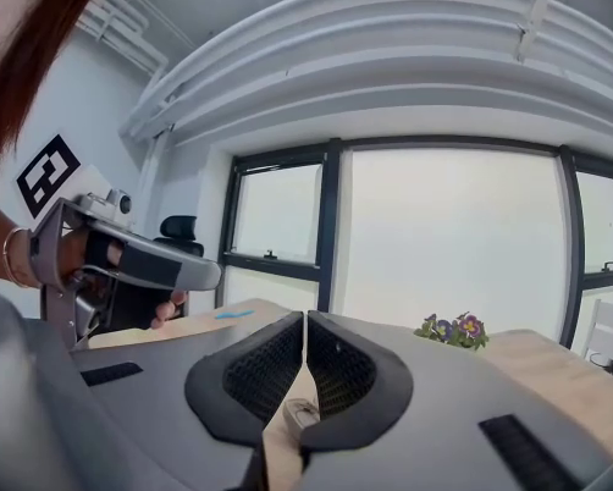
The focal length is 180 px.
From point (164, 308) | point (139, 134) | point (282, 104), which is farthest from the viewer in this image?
point (139, 134)

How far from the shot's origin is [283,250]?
1.318m

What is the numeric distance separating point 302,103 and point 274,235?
3.023 feet

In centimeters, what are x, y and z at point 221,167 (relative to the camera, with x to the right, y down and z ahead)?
(-71.1, -63.6, 136.3)

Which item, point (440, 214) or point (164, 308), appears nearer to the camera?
point (164, 308)

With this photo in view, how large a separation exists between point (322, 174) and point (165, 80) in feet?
4.087

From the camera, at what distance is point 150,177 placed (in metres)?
1.302

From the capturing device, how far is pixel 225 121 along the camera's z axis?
3.922 feet

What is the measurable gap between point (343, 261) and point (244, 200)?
0.942 metres

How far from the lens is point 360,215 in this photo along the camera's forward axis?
113.5 centimetres

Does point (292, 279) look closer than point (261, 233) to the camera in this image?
Yes

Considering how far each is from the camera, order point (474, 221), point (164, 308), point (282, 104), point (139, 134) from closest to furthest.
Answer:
point (164, 308), point (474, 221), point (282, 104), point (139, 134)

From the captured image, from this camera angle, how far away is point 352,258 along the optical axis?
1.155 meters

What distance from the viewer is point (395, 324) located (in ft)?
3.408

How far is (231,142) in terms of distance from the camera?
120.7 cm

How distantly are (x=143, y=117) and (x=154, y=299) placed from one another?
192.8cm

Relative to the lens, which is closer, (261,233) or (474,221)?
(474,221)

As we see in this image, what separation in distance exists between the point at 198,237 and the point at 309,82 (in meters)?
1.314

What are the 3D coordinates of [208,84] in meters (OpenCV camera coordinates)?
(-0.623, -0.994, 0.814)

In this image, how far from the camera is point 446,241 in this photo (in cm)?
92.8

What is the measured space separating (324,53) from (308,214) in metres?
0.948

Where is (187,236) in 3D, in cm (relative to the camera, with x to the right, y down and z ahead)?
(-80.4, -4.6, 111.6)

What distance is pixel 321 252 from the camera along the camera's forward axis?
43.99 inches
